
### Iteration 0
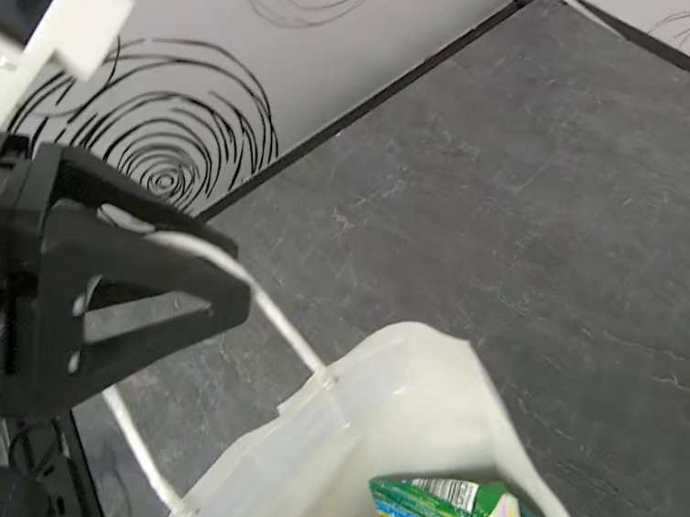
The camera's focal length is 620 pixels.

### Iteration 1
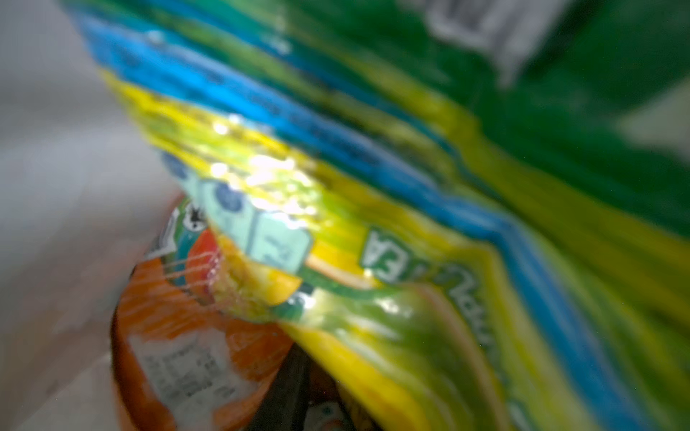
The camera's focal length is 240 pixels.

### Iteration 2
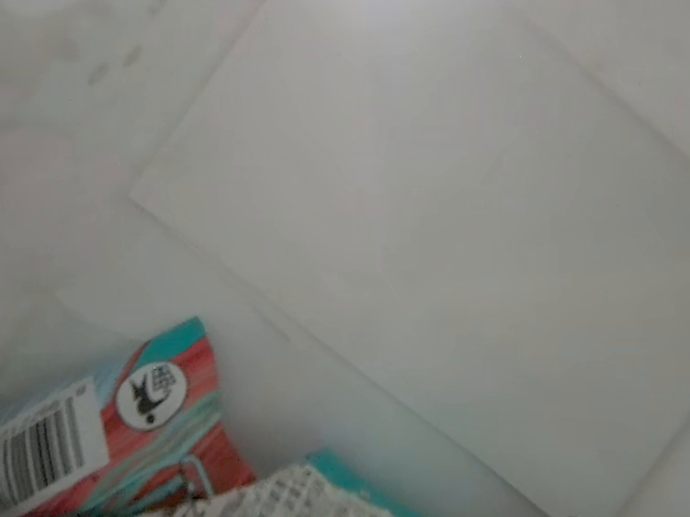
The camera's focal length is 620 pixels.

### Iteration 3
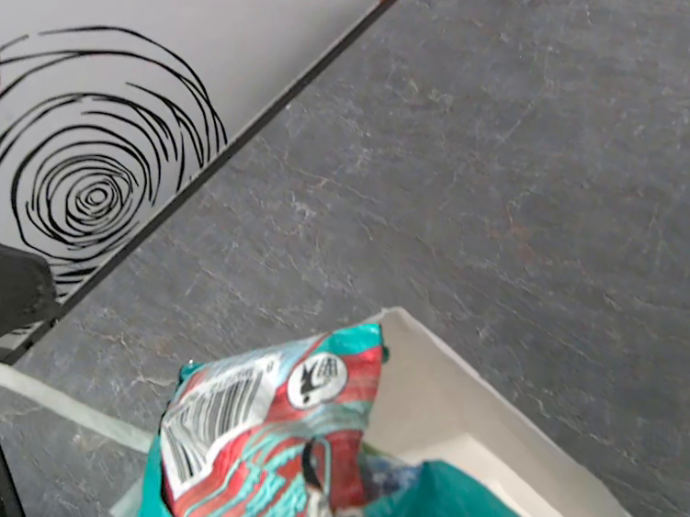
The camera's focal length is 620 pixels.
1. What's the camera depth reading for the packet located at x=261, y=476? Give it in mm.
~111 millimeters
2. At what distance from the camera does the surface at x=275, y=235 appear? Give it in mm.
~535 millimeters
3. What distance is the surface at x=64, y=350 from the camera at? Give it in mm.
~554 millimeters
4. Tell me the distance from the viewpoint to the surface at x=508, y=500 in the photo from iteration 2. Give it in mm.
~124 millimeters
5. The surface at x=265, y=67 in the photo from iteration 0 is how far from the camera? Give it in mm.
~688 millimeters
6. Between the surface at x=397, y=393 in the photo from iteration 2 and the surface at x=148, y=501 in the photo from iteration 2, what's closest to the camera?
The surface at x=148, y=501 in the photo from iteration 2
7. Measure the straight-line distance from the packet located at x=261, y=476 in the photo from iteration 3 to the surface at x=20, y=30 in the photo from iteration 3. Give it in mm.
~490 millimeters
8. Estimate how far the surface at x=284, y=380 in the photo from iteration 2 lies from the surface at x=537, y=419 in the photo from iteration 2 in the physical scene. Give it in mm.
~49 millimeters
